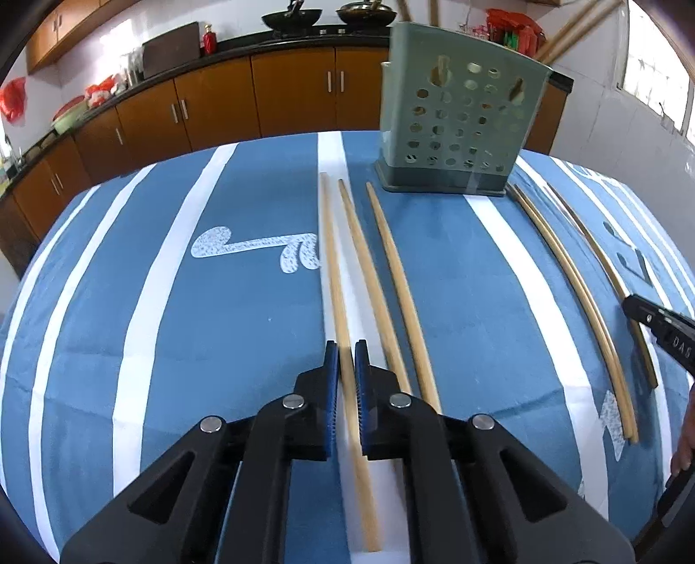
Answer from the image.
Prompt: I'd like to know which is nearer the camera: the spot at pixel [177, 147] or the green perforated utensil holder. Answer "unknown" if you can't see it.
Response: The green perforated utensil holder

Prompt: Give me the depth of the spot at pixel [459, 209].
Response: Roughly 8.0 inches

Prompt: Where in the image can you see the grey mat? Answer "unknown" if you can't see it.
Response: unknown

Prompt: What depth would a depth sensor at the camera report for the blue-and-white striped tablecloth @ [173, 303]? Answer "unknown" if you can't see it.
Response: Roughly 5.7 inches

